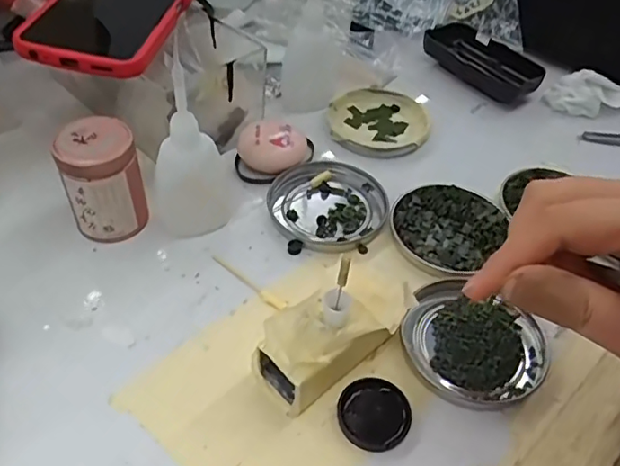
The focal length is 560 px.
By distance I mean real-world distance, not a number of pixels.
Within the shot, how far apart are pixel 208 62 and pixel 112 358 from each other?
0.265 m

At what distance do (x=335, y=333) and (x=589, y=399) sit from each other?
140 mm

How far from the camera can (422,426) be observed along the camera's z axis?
0.280 metres

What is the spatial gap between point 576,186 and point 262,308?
17.8cm

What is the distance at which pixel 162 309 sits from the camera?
319 millimetres

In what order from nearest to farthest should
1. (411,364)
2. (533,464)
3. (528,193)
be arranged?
1. (528,193)
2. (533,464)
3. (411,364)

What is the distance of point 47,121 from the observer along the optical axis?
1.405 feet

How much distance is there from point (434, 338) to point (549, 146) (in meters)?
0.237

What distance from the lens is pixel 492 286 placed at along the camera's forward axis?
8.72 inches

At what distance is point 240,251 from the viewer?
0.354 m

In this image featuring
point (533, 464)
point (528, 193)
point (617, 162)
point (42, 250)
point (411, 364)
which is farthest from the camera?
point (617, 162)

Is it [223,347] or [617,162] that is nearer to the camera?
[223,347]

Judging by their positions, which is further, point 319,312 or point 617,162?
point 617,162

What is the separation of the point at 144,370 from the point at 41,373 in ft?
0.170

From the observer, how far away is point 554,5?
56.3cm

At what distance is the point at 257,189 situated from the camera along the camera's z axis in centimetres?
39.1

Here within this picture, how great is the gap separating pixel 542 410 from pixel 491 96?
0.291 meters

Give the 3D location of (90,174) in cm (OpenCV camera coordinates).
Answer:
(-12.2, -3.3, 31.2)

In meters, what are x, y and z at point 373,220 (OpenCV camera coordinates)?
(0.043, -0.008, 0.380)

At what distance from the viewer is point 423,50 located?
53.0cm

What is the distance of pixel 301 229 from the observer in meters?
0.367

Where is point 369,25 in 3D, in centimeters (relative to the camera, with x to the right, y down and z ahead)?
(5.7, -19.7, 53.4)

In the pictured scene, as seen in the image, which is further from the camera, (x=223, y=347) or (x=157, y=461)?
(x=223, y=347)
